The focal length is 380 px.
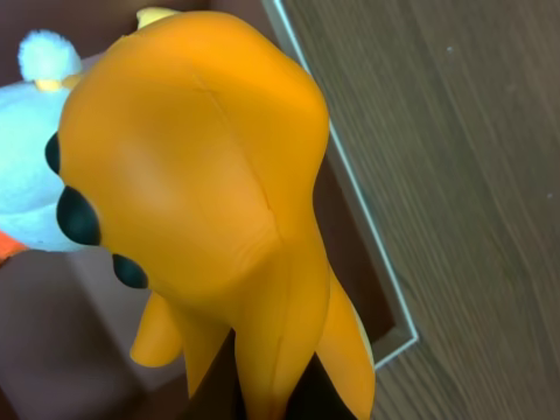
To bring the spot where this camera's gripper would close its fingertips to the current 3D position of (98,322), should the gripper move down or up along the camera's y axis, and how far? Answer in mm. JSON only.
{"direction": "down", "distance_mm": 29}

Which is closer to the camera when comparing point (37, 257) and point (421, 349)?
point (37, 257)

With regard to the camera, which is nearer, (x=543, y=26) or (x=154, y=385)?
(x=154, y=385)

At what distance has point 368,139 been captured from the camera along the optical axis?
263mm

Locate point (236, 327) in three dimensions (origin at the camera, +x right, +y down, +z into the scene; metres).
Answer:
(-0.009, 0.023, 0.073)

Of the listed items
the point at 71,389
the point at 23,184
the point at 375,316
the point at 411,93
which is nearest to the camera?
the point at 23,184

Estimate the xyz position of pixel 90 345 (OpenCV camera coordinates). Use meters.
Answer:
(-0.107, 0.077, 0.208)

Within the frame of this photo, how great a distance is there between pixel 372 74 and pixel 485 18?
111 mm

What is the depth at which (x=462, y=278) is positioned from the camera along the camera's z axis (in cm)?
29.1

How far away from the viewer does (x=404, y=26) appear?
27.0 centimetres

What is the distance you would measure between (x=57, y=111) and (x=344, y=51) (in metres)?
0.186

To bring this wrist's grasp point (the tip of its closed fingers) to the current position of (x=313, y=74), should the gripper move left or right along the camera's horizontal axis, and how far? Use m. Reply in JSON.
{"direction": "right", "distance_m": 0.026}

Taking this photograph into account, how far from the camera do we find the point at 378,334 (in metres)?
0.178

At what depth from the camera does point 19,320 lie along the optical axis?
0.196 metres

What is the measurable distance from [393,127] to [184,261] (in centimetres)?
22.9

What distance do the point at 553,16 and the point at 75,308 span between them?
41.2 cm

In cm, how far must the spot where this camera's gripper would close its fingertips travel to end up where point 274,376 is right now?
3.1

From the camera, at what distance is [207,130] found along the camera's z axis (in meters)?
0.072

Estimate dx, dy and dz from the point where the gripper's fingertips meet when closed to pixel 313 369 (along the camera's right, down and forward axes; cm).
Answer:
(1.0, -0.5, -2.5)

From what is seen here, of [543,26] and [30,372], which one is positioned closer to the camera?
[30,372]

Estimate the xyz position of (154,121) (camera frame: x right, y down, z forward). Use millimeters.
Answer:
(-25, -17, 74)

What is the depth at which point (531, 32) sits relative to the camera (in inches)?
12.09

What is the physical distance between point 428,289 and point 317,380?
0.240m

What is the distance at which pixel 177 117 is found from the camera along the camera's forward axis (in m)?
0.073

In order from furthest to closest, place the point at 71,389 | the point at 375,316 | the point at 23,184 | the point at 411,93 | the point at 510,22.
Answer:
1. the point at 510,22
2. the point at 411,93
3. the point at 71,389
4. the point at 375,316
5. the point at 23,184

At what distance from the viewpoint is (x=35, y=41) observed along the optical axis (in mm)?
137

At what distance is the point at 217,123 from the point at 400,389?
27.0 centimetres
